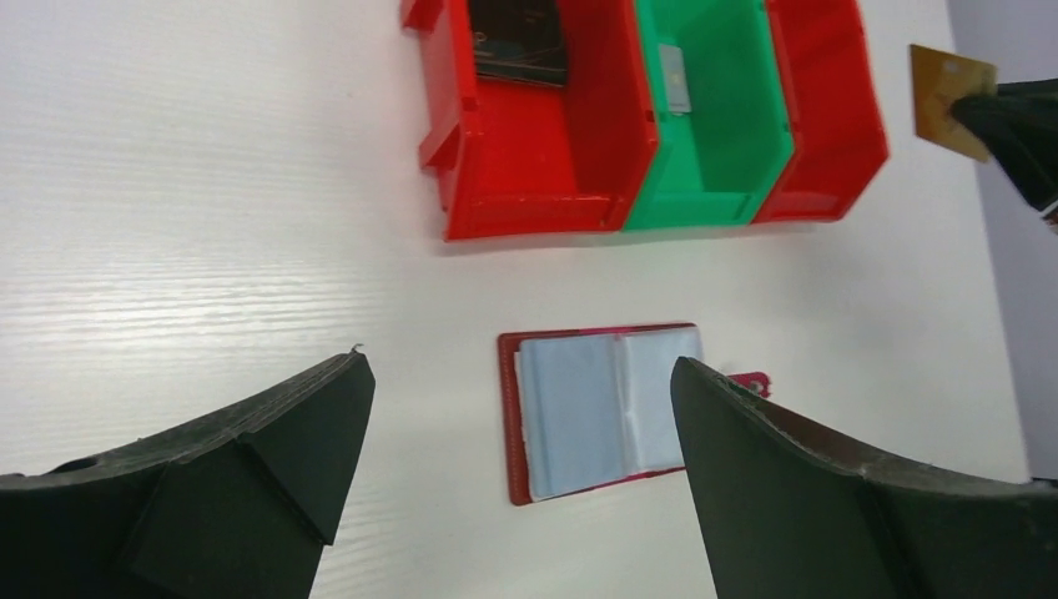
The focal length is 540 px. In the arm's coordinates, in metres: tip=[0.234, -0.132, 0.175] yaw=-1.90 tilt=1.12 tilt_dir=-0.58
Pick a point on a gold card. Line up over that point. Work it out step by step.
Gold card: at (950, 75)
Where the gripper would land: (390, 382)
Error right in the picture: about 0.295 m
Error up in the picture: about 0.186 m
Picture right, in the arm's axes = (cos(yaw), sin(yaw)) = (cos(-1.90), sin(-1.90)) = (-0.323, -0.946)
Picture up, in the arm's axes = (-sin(yaw), cos(yaw)) = (0.946, -0.323)
Move = error right * picture right + error up * picture up = 0.295 * (-0.323, -0.946) + 0.186 * (0.946, -0.323) = (0.081, -0.339) m
New position = tip + move = (0.234, -0.132) + (0.081, -0.339) = (0.315, -0.471) m
Length of the move = sqrt(0.081^2 + (-0.339)^2) = 0.349 m
Lined up to begin with (within 0.02 m)? 0.349 >= 0.02, so no
